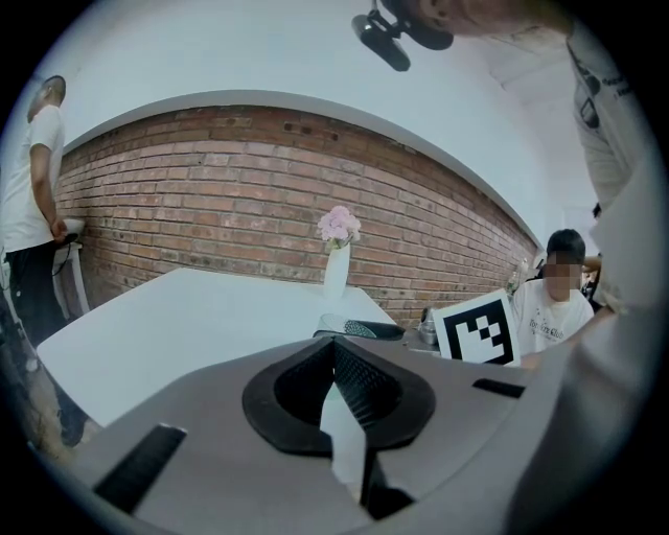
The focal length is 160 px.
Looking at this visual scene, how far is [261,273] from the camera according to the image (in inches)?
23.86

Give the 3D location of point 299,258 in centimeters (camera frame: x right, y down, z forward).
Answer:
(-14.0, -2.6, 62.7)

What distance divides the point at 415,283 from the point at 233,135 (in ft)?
3.57

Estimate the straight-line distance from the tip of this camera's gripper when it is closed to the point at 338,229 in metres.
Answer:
0.38

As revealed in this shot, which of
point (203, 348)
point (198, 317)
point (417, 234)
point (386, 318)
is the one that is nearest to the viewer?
point (203, 348)

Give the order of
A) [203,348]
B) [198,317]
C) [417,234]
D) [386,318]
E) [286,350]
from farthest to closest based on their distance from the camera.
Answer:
[417,234]
[386,318]
[198,317]
[203,348]
[286,350]

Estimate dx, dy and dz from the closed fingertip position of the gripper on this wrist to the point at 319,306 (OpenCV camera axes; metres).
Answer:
(-0.054, 0.077, 0.371)

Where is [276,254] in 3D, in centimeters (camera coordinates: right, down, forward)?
(-22.9, -4.2, 60.4)

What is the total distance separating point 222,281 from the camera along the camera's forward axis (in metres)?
0.50

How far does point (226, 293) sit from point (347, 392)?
49.4 cm

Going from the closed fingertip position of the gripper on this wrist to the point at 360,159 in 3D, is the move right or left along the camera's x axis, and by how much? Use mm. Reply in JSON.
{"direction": "right", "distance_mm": 102}

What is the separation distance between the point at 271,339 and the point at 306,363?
0.903ft

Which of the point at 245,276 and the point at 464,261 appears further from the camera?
the point at 464,261

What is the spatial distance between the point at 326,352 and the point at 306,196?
1.944ft

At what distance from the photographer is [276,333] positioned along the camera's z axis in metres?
0.33

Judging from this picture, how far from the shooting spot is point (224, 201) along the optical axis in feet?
1.69

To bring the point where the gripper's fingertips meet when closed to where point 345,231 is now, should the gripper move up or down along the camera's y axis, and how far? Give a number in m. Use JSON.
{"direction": "up", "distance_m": 0.153}

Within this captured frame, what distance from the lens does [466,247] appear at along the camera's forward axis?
82.9 cm

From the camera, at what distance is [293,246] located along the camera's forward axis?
61.1 centimetres

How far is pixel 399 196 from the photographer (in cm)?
66.2

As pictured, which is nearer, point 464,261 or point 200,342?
point 200,342

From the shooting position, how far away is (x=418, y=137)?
483 millimetres

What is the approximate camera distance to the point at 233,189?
0.51m

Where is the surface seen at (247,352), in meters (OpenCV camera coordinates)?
(-0.163, 0.165, 0.252)

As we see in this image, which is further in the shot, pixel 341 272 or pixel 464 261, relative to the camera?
pixel 464 261

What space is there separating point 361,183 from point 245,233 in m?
0.51

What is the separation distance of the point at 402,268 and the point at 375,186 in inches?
15.98
